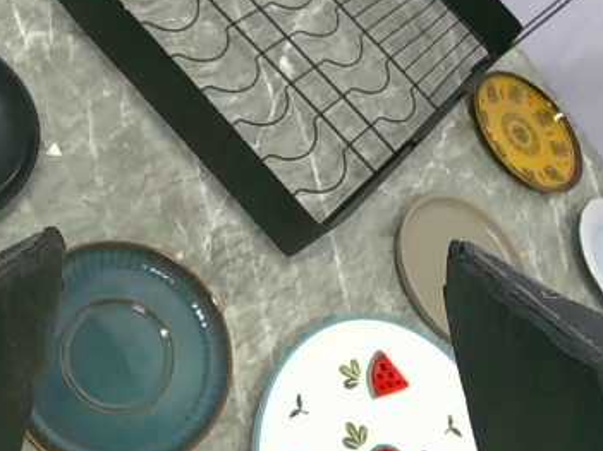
Tell me the distance between the camera and the spot at pixel [526, 362].

10.3 cm.

How much distance separates the camera from the slate-blue plate at pixel [124, 352]?

41.2 cm.

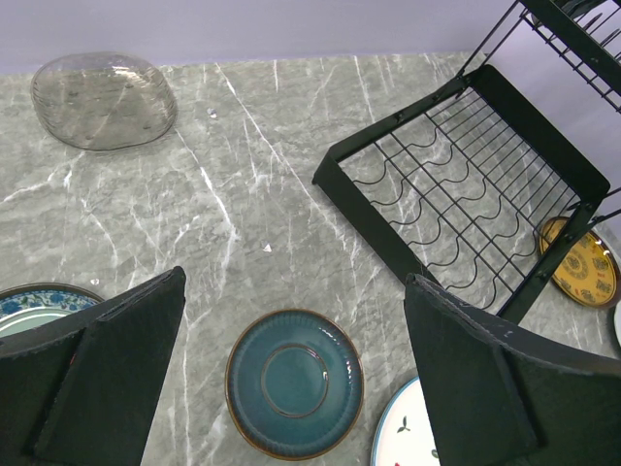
Tell me the distance between the camera and the spot at pixel [65, 62].

44.5 cm.

How much distance separates the camera from the blue plate at pixel [294, 382]?

37.9 cm.

